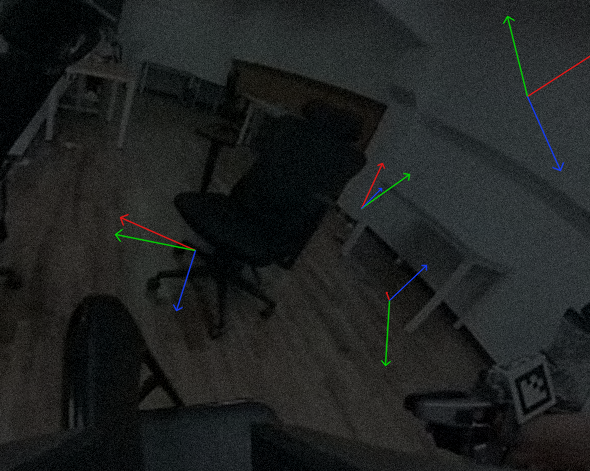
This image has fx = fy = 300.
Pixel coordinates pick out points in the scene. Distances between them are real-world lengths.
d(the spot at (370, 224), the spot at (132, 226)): 2.89 meters
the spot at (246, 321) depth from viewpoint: 1.50 meters
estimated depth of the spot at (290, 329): 1.63 meters
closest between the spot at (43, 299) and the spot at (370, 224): the spot at (43, 299)
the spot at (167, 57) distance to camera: 5.64 meters
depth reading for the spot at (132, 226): 1.69 meters
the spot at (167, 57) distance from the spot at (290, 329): 6.33 meters
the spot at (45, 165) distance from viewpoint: 1.79 meters
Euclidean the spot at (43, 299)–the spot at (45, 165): 1.46 meters
